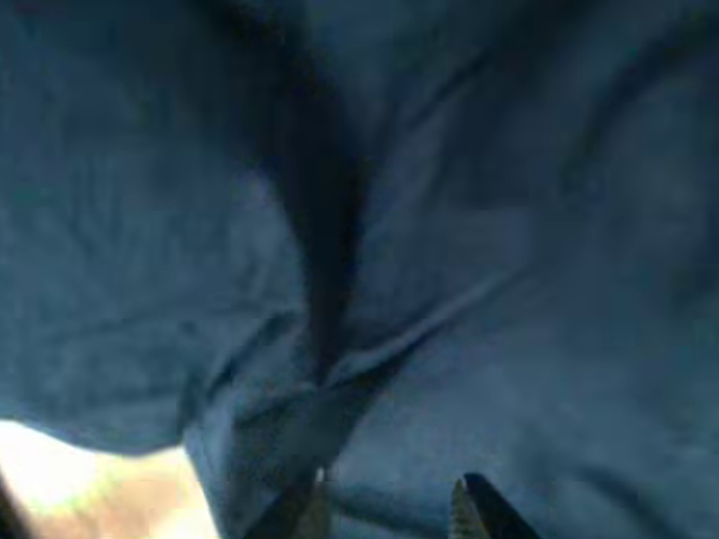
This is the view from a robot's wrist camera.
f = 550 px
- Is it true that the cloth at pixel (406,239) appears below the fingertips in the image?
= no
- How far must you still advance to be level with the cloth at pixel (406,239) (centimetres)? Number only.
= 9.7
